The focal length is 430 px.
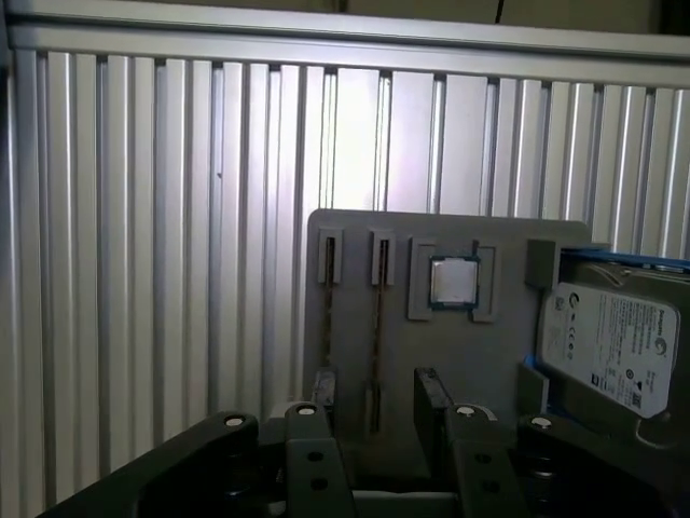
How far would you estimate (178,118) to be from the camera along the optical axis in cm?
29.9

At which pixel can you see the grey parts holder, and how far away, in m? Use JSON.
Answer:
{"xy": [350, 325], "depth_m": 0.308}

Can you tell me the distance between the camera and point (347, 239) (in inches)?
11.88

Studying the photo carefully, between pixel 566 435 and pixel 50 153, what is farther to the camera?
pixel 50 153

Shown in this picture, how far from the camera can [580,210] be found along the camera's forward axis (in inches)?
12.47

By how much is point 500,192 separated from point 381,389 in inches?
6.64

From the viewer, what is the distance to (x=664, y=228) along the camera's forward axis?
32.2 cm

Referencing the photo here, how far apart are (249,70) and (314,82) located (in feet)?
0.152

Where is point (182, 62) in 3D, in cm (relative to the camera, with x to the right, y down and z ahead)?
(-11.4, -14.2, 29.6)

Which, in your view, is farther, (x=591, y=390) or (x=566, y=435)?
(x=591, y=390)

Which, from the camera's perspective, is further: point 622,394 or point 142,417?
point 142,417

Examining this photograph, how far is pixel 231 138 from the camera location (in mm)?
302

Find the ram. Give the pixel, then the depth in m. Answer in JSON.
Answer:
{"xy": [377, 336], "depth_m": 0.306}

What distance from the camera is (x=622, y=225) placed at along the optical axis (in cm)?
32.0

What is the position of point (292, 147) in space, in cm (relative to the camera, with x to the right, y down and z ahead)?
(-3.8, -8.3, 30.4)

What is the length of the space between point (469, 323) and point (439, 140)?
135mm

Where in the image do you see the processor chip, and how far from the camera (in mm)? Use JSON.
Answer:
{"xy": [453, 281], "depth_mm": 298}

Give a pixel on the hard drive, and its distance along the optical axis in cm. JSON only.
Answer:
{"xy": [609, 345], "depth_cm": 23.6}

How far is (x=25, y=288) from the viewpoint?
304mm

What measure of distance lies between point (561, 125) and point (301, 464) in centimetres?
31.4

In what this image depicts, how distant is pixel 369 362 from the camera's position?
31.1 centimetres
